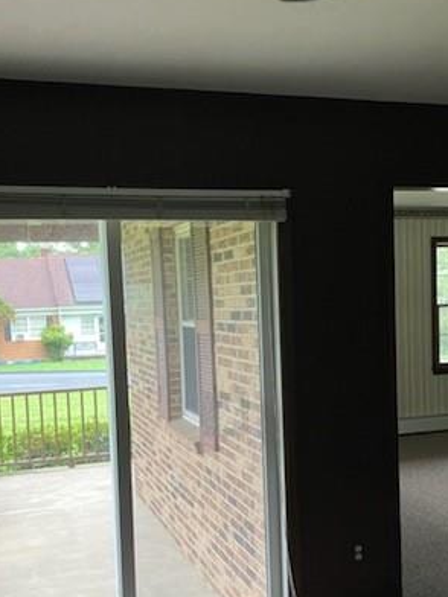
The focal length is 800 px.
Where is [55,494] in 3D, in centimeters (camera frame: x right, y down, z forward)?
(-73, 84, 344)

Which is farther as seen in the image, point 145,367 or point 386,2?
point 145,367

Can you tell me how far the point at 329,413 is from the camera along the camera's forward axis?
3.60 m

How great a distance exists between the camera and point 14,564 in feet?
11.1

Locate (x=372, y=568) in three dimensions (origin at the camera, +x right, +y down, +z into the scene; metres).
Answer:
(0.69, 1.26, 3.64)

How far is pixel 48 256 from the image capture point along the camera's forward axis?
3382mm

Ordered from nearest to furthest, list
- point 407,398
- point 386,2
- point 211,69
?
point 386,2, point 211,69, point 407,398

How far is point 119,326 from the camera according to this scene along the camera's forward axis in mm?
3448

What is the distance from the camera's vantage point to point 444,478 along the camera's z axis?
6.30m

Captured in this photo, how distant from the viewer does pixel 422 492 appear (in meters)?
5.92

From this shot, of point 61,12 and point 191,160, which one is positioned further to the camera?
point 191,160

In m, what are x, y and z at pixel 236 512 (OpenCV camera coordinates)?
(0.06, 1.00, 3.70)

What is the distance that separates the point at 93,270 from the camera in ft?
11.3

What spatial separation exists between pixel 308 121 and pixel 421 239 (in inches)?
194

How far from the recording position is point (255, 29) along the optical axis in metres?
2.67

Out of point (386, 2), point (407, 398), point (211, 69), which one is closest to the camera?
point (386, 2)

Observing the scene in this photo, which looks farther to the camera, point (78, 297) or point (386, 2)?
point (78, 297)

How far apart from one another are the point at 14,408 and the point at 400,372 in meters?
5.45

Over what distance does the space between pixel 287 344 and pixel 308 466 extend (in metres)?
0.56

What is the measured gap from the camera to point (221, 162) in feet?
11.3

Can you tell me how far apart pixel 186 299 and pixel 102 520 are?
1.05m

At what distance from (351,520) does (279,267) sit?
1.21m

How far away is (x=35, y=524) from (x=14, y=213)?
1.32 metres
